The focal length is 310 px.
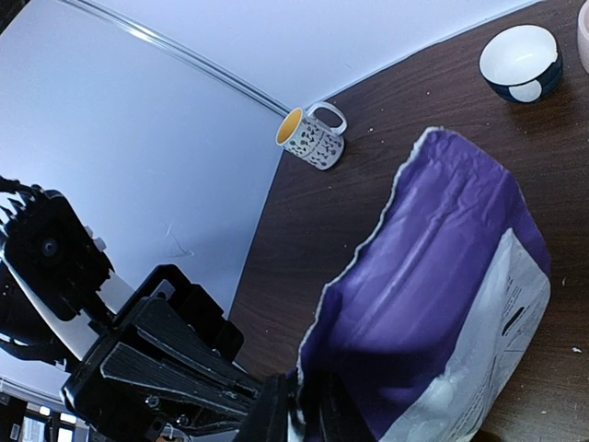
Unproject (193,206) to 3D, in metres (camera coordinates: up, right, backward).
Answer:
(0.032, -0.277, -0.792)

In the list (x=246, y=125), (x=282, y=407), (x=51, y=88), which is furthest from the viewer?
(x=246, y=125)

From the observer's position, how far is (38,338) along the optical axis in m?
0.140

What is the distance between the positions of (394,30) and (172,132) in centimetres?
60.5

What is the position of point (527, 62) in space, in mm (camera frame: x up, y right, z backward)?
(212, 310, -307)

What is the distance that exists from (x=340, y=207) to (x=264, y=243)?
0.871 ft

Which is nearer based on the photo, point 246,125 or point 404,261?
point 404,261

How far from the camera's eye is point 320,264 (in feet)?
1.810

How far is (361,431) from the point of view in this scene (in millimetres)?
60

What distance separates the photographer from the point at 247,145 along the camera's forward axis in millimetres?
899

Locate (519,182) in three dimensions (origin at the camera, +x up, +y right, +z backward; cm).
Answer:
(4.2, 25.8, -30.1)

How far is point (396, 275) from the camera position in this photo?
0.254ft

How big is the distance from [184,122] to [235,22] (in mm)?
304

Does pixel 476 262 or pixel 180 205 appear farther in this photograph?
pixel 180 205

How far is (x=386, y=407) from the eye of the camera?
8.4 cm

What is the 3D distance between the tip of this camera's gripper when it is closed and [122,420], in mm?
102

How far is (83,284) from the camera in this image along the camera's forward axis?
0.109 metres

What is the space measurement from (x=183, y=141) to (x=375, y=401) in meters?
0.827

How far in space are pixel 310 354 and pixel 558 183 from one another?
0.340 metres

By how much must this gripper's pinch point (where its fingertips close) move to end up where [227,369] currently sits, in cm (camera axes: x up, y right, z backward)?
(-0.3, -2.9, -1.6)

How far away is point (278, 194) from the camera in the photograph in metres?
0.808

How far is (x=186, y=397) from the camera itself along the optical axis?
10.1 cm

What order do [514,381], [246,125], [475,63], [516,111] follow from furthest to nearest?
[246,125] → [475,63] → [516,111] → [514,381]

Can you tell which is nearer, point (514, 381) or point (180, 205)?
point (514, 381)

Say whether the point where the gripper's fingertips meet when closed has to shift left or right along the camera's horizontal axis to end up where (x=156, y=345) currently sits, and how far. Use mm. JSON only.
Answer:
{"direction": "left", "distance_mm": 64}

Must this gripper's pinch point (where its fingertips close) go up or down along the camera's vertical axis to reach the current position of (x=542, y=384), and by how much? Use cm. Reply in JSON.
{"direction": "down", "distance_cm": 10.0}

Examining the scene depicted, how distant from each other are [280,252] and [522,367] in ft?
1.744
